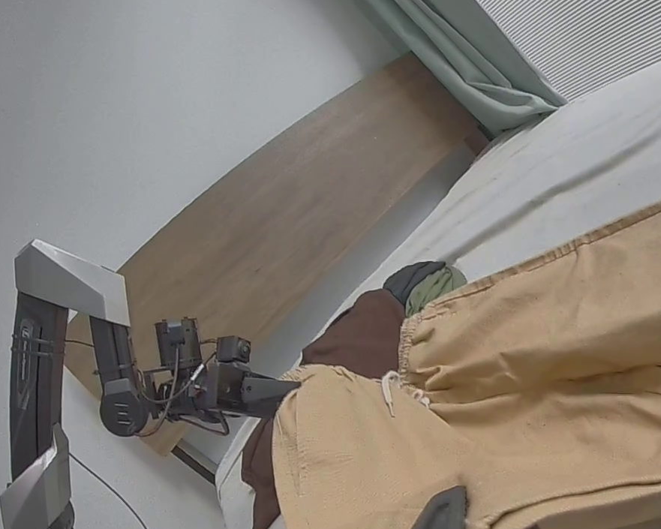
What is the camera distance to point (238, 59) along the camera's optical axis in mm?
1205

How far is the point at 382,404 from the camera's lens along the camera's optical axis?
0.353 m

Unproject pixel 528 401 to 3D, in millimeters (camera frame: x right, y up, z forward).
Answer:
(159, -116, 281)

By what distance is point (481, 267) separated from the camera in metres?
0.584

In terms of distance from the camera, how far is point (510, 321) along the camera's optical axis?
396 mm

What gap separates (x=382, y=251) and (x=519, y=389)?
0.924m

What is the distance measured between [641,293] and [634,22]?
3.437ft

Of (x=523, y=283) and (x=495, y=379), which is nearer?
(x=495, y=379)

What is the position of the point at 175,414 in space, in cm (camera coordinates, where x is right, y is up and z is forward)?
(-20.5, -18.3, 49.0)

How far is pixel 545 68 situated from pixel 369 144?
63.9 cm

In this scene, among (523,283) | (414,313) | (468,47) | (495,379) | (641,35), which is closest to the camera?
(495,379)

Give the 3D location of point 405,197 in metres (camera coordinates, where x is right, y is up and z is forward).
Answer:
(0.236, 0.219, 1.255)

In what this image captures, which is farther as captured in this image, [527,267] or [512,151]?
[512,151]

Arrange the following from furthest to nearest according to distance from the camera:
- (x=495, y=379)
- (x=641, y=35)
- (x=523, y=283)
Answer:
(x=641, y=35)
(x=523, y=283)
(x=495, y=379)

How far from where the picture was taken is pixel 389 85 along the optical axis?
130.4cm

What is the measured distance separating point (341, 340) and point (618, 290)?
0.456m

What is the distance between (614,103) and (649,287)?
726 mm

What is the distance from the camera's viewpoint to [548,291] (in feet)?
1.251

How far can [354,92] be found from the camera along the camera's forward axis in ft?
4.176

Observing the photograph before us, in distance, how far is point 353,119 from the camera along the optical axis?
1253mm

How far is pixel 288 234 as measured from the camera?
112.7 cm

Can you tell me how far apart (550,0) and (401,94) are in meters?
0.584

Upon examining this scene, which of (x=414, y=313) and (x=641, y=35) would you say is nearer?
(x=414, y=313)
